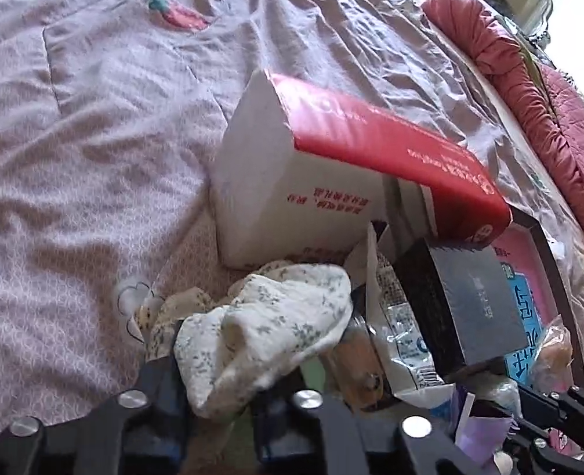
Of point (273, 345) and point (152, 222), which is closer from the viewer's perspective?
point (273, 345)

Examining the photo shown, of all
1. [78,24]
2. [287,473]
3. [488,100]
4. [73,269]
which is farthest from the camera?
[488,100]

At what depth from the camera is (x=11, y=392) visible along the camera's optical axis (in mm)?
94

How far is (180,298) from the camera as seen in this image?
15.1cm

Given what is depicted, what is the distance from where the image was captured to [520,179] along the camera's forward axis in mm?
526

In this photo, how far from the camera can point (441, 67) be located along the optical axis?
58.2 centimetres

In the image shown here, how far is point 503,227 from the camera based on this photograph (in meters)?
0.21

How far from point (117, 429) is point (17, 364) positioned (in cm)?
7.8

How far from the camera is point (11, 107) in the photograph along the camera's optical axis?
154 mm

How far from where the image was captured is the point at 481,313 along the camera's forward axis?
17.5 cm

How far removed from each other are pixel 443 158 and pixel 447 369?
11.8 centimetres

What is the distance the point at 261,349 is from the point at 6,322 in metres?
0.11

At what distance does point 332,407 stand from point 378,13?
76.6 centimetres

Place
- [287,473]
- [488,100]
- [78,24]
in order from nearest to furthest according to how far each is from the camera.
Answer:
[287,473] → [78,24] → [488,100]

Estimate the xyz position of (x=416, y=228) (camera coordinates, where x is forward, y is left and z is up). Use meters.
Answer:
(0.183, -0.067, 0.005)

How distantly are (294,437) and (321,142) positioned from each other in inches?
4.23

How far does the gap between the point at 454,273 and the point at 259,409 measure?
0.14m

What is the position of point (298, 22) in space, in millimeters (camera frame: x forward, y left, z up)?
(379, -20, 260)

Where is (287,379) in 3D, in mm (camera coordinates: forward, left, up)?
(86, 0, -36)

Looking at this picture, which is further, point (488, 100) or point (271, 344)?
point (488, 100)

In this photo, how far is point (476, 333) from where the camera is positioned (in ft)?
0.54

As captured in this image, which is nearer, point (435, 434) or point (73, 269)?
point (435, 434)

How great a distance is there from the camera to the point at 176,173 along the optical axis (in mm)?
193
